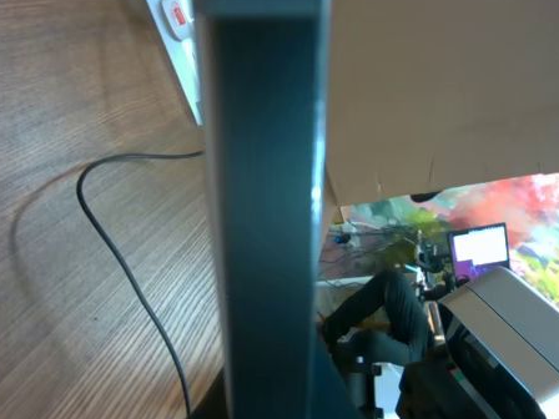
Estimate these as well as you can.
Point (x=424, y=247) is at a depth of 2.393 m.
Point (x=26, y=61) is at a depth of 0.311 m.
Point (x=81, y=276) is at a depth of 0.331 m.
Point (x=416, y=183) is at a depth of 0.902 m.
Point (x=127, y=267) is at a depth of 0.375 m.
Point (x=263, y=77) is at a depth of 0.042 m.
